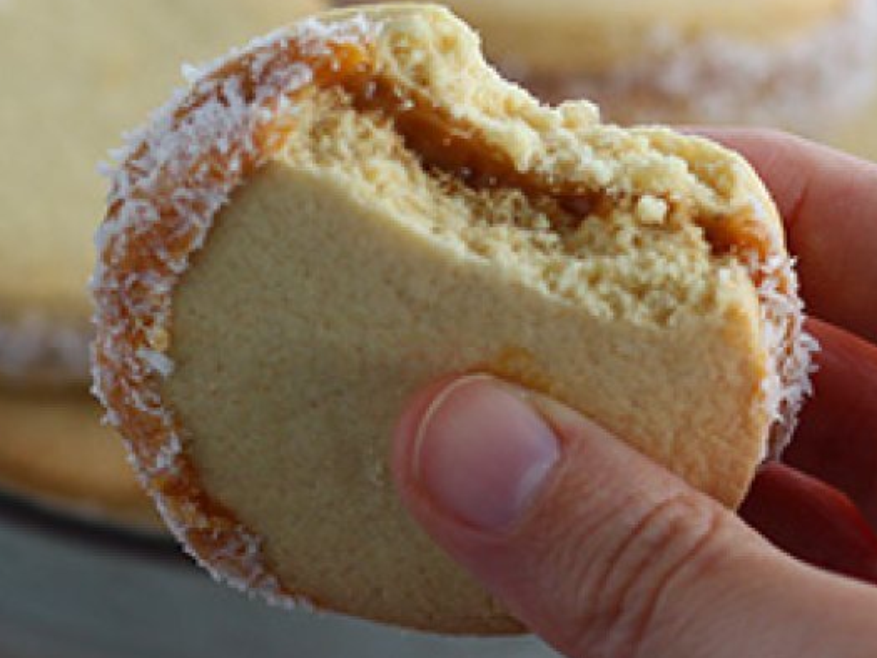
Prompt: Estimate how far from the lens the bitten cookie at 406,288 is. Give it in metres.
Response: 0.301 m

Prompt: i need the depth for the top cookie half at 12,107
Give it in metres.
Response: 0.401 m

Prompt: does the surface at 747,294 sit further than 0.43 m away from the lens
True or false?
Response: False

